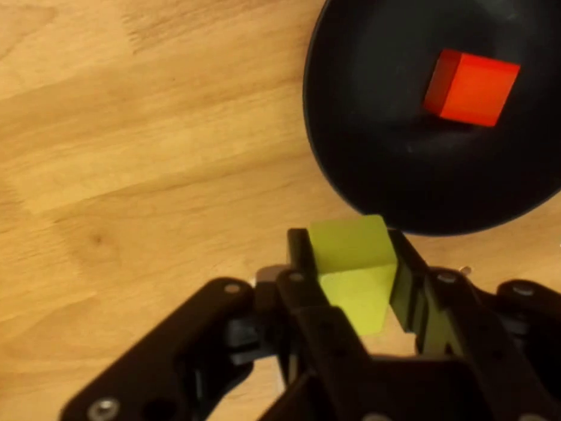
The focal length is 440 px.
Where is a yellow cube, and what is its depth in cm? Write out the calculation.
Pixel: (356, 274)
Opposite edges: (346, 219), (371, 334)
Apparent size = sqrt((371 - 346)^2 + (334 - 219)^2) = 118 px
Real size: about 4.3 cm
Distance from the camera = focal length * real size / apparent size = 440 * 4.3 / 118 = 16.0 cm
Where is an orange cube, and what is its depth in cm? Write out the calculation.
Pixel: (473, 88)
Opposite edges: (463, 122), (478, 56)
Apparent size = sqrt((478 - 463)^2 + (122 - 56)^2) = 68 px
Real size: about 3.7 cm
Distance from the camera = focal length * real size / apparent size = 440 * 3.7 / 68 = 23.9 cm
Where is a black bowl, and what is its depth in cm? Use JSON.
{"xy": [477, 169], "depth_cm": 28.2}
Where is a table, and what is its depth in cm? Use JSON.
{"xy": [58, 229], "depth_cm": 31.6}
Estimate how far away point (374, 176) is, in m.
0.276
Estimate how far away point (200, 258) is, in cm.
33.3
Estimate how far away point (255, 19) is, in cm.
26.2
